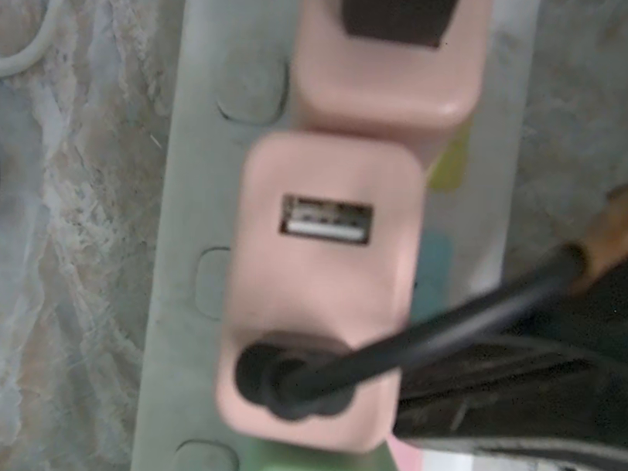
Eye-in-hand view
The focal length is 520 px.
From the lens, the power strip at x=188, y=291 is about 116 millimeters away.
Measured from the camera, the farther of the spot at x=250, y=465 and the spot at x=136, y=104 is the spot at x=136, y=104.
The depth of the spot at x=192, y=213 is 118 millimeters.
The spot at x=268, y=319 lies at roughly 70 millimeters from the camera.
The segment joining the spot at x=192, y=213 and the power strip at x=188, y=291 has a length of 16 millimeters.
